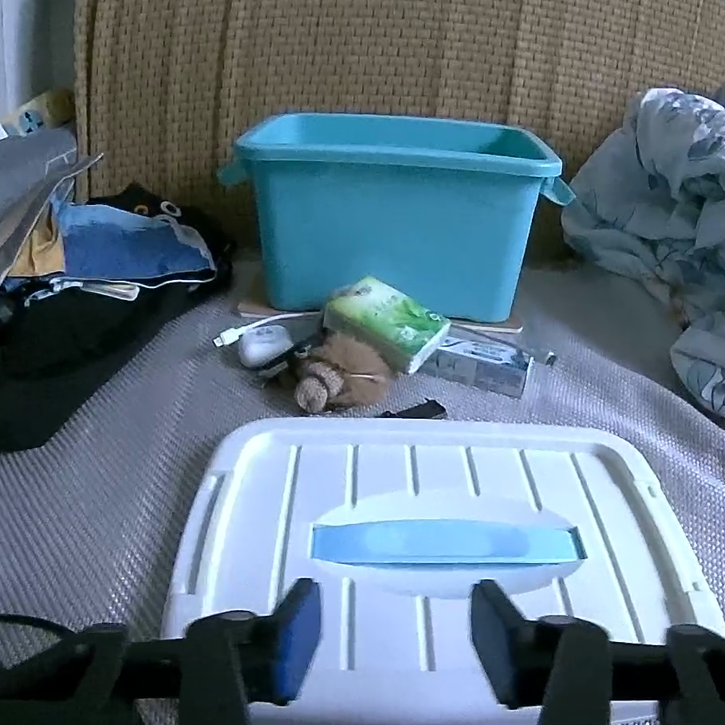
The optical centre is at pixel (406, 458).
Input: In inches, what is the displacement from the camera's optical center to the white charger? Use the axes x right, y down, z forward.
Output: -3.8, -3.0, 17.1
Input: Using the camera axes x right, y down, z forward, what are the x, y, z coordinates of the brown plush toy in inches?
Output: -1.4, -1.8, 15.2
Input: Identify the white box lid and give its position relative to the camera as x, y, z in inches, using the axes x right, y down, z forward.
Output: 1.0, 0.9, 12.7
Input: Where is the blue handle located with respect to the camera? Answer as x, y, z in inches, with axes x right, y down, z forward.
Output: 1.0, 1.8, 11.5
